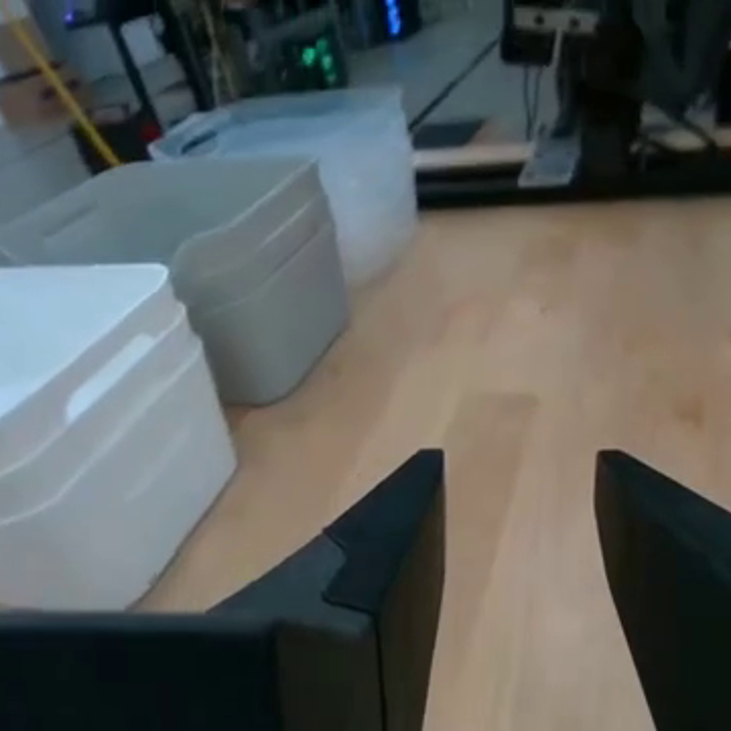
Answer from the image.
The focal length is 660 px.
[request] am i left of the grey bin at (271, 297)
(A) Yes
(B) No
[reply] (B)
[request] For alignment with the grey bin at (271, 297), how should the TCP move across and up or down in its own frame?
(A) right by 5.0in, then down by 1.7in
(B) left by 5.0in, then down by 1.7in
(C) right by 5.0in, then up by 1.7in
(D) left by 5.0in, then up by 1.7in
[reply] (B)
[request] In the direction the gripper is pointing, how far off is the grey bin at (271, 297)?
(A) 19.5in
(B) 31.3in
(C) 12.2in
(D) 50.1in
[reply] (C)
